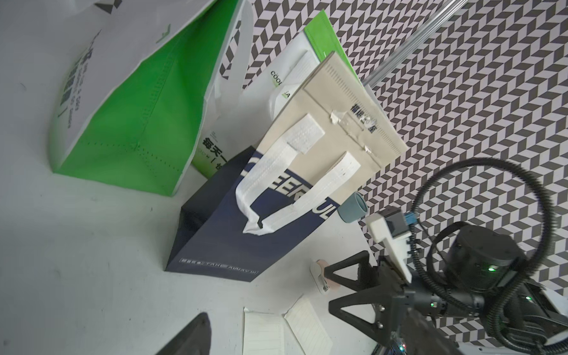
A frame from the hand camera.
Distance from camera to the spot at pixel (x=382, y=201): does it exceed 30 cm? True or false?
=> True
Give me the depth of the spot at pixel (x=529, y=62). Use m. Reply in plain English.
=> Seen from the camera, the spot at pixel (x=529, y=62) lies at a depth of 0.545 m.
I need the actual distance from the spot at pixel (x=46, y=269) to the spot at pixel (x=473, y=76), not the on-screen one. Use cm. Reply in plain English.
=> Between the spot at pixel (x=46, y=269) and the spot at pixel (x=473, y=76), the distance is 93.8 cm.
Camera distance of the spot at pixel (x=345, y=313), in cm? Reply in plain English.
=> Relative to the camera, the spot at pixel (x=345, y=313) sits at a depth of 25.0 cm.
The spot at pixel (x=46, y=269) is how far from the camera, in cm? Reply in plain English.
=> The depth of the spot at pixel (x=46, y=269) is 19.7 cm.
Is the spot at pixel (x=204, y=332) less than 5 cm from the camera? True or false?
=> False
